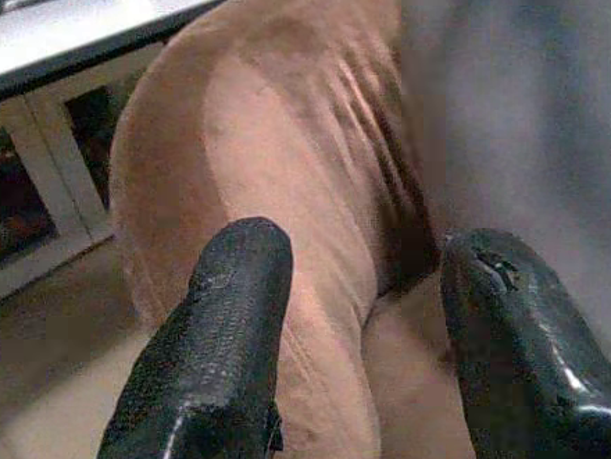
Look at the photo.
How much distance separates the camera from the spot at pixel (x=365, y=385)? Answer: 49.7 centimeters.
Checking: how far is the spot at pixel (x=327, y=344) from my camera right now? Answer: It's 44.2 centimeters away.
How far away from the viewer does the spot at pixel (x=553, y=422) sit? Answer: The depth is 6.1 centimeters.
